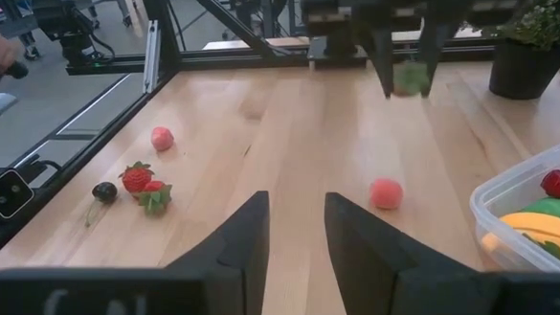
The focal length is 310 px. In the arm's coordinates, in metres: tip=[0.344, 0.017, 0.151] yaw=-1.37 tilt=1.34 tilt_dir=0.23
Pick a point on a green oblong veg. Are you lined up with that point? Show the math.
Green oblong veg: at (556, 207)
Where the gripper would land if lowered vertically: below the image
Offset right in the image ≈ 0.221 m
Offset up in the image ≈ 0.111 m
Image right, in the arm's axes = (cos(yaw), sin(yaw)) = (cos(-1.37), sin(-1.37)) = (0.199, -0.980)
Image up, in the arm's axes = (-sin(yaw), cos(yaw)) = (0.980, 0.199)
Move = offset right × image right + offset up × image up = 0.221 × (0.199, -0.980) + 0.111 × (0.980, 0.199) = (0.153, -0.194) m
Goal = tip + move = (0.344, 0.017) + (0.153, -0.194) = (0.497, -0.177) m
Length of the move = √(0.153² + (-0.194)²) = 0.247 m
Lined up (within 0.02 m)? 0.247 ≥ 0.02, so no
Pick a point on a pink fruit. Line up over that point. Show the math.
Pink fruit: at (386, 189)
Where the gripper would land if lowered vertically: below the image
Offset right in the image ≈ 0.095 m
Offset up in the image ≈ 0.158 m
Image right, in the arm's axes = (cos(yaw), sin(yaw)) = (cos(-1.37), sin(-1.37)) = (0.199, -0.980)
Image up, in the arm's axes = (-sin(yaw), cos(yaw)) = (0.980, 0.199)
Move = offset right × image right + offset up × image up = 0.095 × (0.199, -0.980) + 0.158 × (0.980, 0.199) = (0.174, -0.062) m
Goal = tip + move = (0.344, 0.017) + (0.174, -0.062) = (0.518, -0.045) m
Length of the move = √(0.174² + (-0.062)²) = 0.185 m
Lined up already (within 0.02 m)? 0.185 ≥ 0.02, so no
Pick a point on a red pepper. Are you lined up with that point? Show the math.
Red pepper: at (558, 181)
Where the gripper would land if lowered vertically: below the image
Offset right in the image ≈ 0.231 m
Offset up in the image ≈ 0.129 m
Image right, in the arm's axes = (cos(yaw), sin(yaw)) = (cos(-1.37), sin(-1.37)) = (0.199, -0.980)
Image up, in the arm's axes = (-sin(yaw), cos(yaw)) = (0.980, 0.199)
Move = offset right × image right + offset up × image up = 0.231 × (0.199, -0.980) + 0.129 × (0.980, 0.199) = (0.172, -0.201) m
Goal = tip + move = (0.344, 0.017) + (0.172, -0.201) = (0.516, -0.184) m
Length of the move = √(0.172² + (-0.201)²) = 0.265 m
Lined up (within 0.02 m)? 0.265 ≥ 0.02, so no
